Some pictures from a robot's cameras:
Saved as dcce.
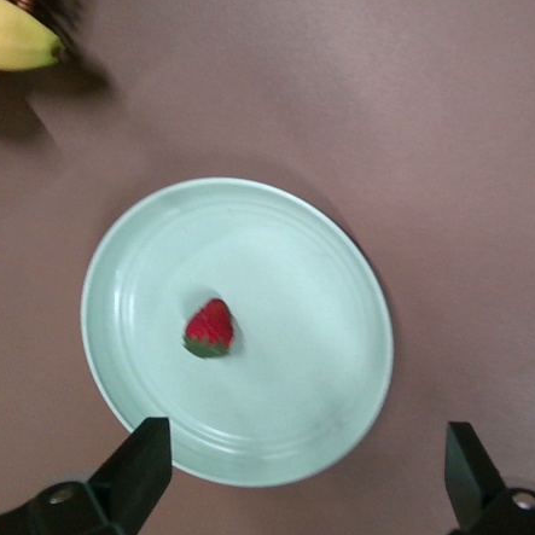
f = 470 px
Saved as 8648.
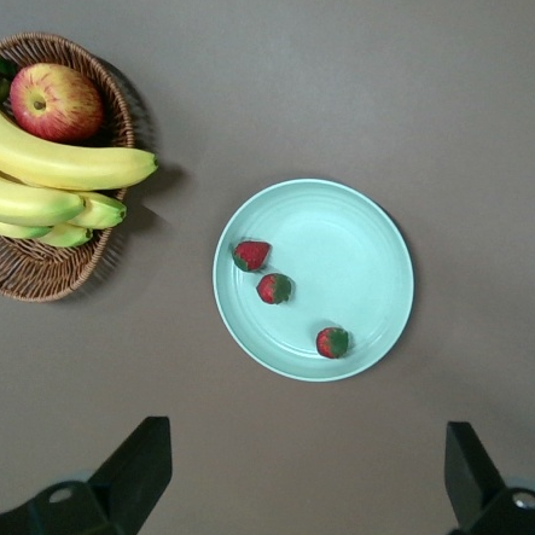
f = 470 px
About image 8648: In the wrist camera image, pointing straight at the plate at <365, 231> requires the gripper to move up.
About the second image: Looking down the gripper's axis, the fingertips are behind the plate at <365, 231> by 30 cm.
